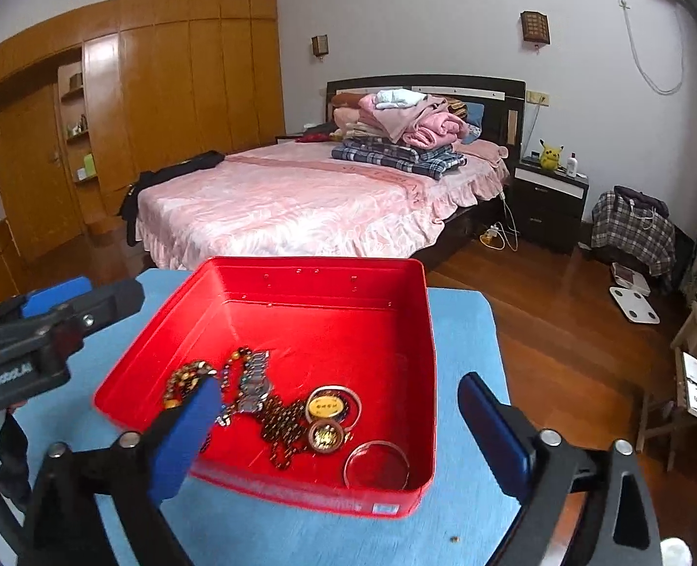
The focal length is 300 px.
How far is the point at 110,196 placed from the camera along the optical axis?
2174 mm

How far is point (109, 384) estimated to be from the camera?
174 millimetres

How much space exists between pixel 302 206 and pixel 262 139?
117.07 inches

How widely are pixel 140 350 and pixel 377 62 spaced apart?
2.860 metres

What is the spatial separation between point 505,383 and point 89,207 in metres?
3.484

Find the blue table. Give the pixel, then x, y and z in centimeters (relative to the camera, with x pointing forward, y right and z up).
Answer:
(320, 549), at (13.6, -1.7, -17.2)

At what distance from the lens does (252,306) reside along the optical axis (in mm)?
357

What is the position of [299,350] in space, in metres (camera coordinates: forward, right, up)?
(0.295, -0.049, -0.068)

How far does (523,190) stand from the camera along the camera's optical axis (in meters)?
1.529

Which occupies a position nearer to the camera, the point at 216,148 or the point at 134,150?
the point at 134,150

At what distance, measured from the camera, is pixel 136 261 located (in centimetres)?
177.2

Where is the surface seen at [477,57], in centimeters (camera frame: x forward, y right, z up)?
(159.6, 95.8, 166.2)

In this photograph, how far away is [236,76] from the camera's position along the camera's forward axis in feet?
8.627

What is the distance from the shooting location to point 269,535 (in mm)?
143

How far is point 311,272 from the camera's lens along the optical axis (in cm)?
32.5

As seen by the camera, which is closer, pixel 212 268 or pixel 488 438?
pixel 488 438

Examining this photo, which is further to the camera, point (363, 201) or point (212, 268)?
point (363, 201)

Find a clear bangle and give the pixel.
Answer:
(378, 464)

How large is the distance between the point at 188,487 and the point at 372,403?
17.0 cm
